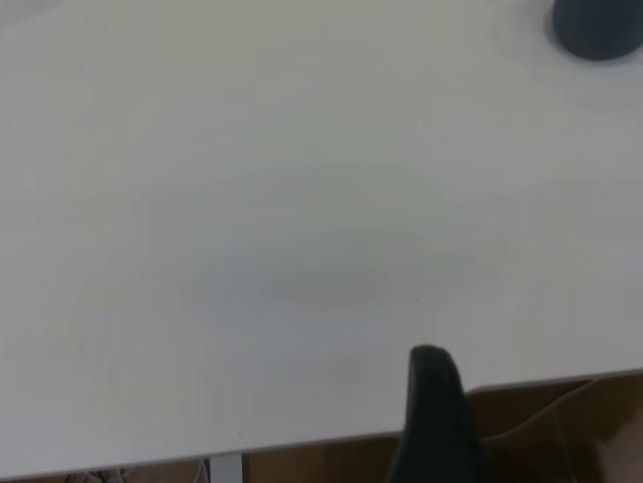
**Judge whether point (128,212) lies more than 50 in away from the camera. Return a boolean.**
false

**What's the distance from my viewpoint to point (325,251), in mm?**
~514 mm

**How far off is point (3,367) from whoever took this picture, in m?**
~0.486 m

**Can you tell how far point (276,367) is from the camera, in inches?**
~18.7 in

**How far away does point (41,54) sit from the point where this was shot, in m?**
~0.622 m

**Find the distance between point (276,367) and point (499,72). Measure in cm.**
~34.4 cm

